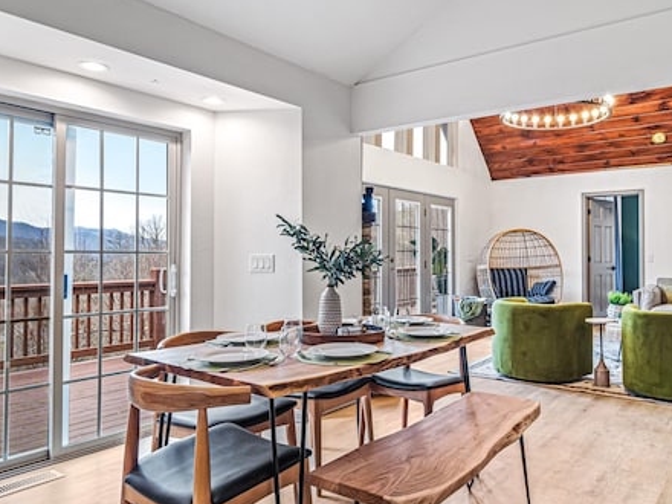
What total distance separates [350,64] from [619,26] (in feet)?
5.73

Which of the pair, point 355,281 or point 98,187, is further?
point 355,281

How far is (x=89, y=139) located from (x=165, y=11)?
93 centimetres

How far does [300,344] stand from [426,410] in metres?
0.86

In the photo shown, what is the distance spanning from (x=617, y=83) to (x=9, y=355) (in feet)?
11.9

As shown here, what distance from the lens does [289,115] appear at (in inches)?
141

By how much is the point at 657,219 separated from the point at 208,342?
738 cm

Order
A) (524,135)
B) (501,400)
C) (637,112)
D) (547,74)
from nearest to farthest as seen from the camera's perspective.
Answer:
(501,400), (547,74), (637,112), (524,135)

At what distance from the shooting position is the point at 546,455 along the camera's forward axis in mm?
2908

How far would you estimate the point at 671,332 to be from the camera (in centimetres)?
371

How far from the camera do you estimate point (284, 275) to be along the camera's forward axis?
11.6 feet

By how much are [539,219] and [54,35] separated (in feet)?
24.9

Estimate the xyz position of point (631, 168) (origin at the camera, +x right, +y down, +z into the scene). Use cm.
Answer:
(451, -127, 758)

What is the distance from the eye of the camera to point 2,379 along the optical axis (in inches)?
117

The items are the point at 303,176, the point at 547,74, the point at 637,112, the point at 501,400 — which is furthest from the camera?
the point at 637,112

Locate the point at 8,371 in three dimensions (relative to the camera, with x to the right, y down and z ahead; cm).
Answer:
(-174, 64, 300)

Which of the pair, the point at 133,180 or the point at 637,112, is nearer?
the point at 133,180

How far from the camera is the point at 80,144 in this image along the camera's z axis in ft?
10.6

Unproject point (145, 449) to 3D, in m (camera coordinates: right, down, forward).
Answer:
(-1.13, 1.19, 3.31)

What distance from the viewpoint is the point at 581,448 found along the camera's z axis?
9.86 ft

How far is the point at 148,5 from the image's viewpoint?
9.15 ft

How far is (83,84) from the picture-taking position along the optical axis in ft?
10.2

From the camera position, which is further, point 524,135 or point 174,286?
point 524,135
